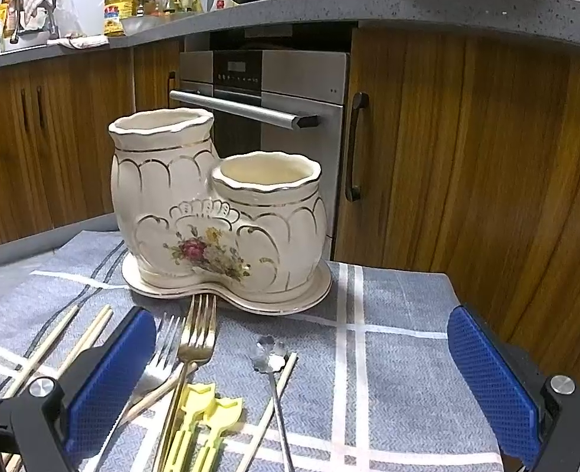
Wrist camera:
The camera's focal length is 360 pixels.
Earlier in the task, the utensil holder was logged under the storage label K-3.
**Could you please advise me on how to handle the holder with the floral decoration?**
Please grip it gently and keep it upright, as it looks breakable and could chip if knocked.

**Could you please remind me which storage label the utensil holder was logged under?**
The utensil holder was logged under the label K-3.

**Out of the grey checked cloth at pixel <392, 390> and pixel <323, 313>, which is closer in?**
The grey checked cloth at pixel <392, 390>

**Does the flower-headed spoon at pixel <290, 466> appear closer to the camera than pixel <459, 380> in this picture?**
Yes

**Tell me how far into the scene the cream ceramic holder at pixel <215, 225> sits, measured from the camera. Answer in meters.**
Around 0.254 metres

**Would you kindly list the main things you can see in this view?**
I can see a cream double holder, forks, a flower-headed spoon, yellow utensils, chopstick-like sticks, a checked cloth, cabinets, an oven and blue gripper fingers.

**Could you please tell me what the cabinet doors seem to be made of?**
They seem to be made of wood or a wood-effect material.

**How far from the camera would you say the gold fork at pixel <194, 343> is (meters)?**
Around 0.264 metres

